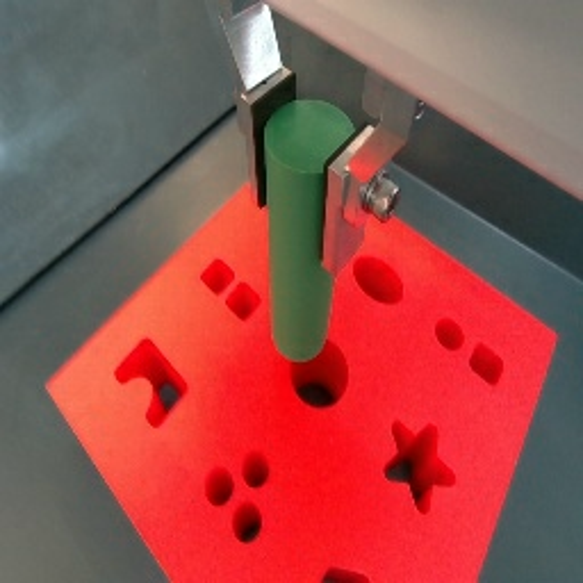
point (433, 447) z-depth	0.20 m.
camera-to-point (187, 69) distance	0.38 m.
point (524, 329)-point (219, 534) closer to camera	Point (219, 534).
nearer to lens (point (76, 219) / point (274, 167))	Point (274, 167).
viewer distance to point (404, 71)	0.08 m.
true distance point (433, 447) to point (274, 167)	0.15 m.
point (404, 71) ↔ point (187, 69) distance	0.36 m.
